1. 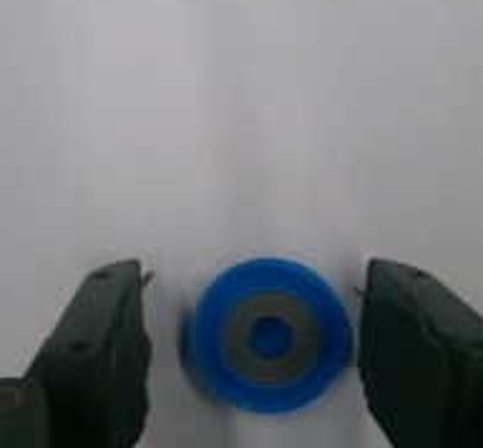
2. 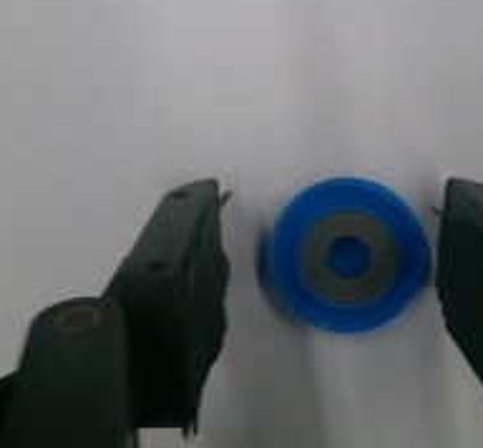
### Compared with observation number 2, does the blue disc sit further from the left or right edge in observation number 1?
Right

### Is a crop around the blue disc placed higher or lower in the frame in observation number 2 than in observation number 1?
Higher

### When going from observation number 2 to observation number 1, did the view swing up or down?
Up

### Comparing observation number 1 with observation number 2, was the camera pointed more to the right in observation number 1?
Yes

